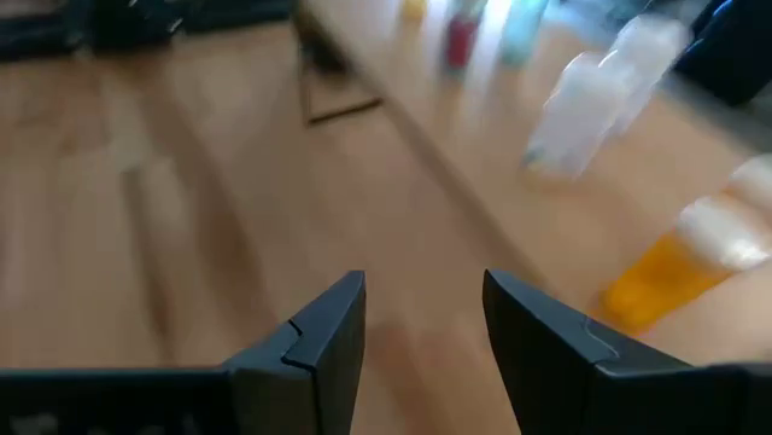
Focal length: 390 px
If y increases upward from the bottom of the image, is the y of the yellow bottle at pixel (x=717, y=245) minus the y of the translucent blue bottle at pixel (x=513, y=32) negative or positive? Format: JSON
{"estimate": "negative"}

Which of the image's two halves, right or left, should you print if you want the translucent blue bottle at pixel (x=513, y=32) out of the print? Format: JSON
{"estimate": "left"}

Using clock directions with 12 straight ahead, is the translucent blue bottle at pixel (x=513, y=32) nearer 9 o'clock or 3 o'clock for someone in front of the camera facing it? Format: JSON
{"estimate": "9 o'clock"}

